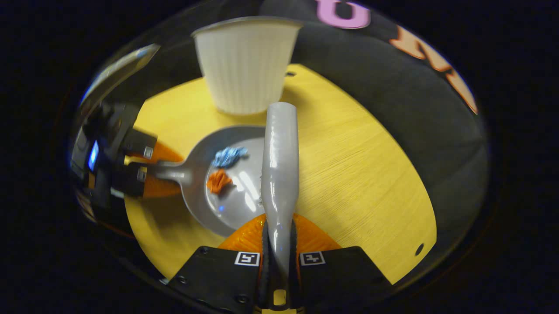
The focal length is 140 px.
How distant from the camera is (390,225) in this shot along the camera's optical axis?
19.8 centimetres

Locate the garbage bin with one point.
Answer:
[244,65]

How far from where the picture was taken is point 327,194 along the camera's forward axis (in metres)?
0.223

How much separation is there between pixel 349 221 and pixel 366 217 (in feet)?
0.124

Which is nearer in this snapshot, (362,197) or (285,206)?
(285,206)

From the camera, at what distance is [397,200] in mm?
220

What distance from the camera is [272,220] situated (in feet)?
0.349

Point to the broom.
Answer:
[279,161]

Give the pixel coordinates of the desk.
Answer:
(358, 174)

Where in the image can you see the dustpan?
(236, 192)

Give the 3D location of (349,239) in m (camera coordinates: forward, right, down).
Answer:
(0.193, 0.124, 0.131)

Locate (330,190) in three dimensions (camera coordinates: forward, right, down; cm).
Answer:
(22.5, 9.1, 3.8)

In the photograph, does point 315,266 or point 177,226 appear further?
point 177,226

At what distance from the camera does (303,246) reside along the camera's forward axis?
86mm

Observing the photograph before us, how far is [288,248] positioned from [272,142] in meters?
0.102

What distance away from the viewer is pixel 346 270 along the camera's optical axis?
0.170 ft

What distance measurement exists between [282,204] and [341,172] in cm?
17.5

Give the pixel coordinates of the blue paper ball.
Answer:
[229,156]

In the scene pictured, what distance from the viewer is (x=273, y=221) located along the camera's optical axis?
0.347ft

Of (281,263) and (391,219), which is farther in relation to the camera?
(391,219)

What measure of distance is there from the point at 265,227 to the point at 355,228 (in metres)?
0.178

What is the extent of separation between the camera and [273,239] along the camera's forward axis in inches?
3.89
